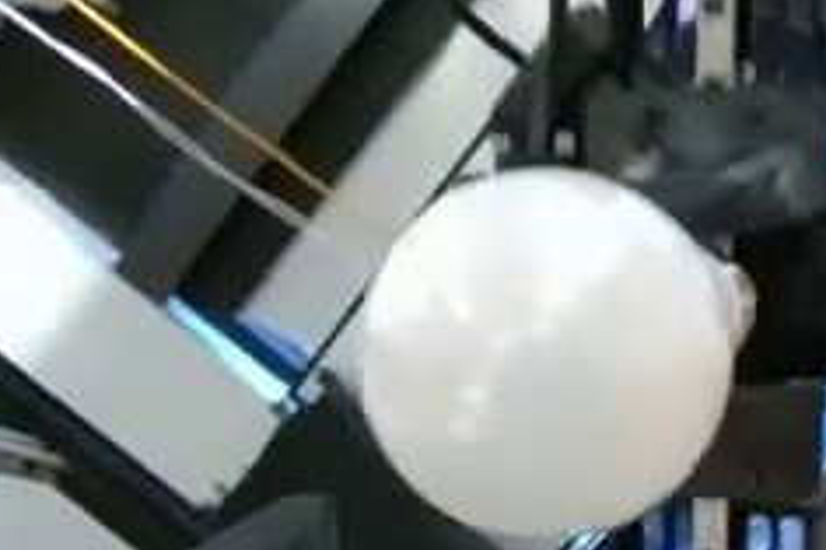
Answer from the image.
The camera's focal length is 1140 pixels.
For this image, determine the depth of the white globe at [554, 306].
16 centimeters
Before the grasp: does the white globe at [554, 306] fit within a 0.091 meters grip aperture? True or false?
true
